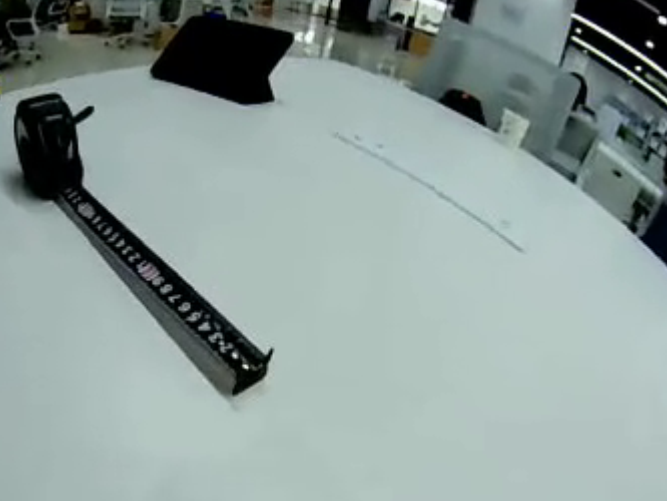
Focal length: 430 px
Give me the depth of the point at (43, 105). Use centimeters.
29.9 cm
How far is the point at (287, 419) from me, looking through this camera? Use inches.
8.2 in
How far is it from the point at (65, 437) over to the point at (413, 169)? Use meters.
0.483 m
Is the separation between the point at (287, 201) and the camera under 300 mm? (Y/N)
N
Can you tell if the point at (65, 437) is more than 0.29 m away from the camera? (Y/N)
N
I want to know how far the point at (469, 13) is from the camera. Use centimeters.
464.1 cm
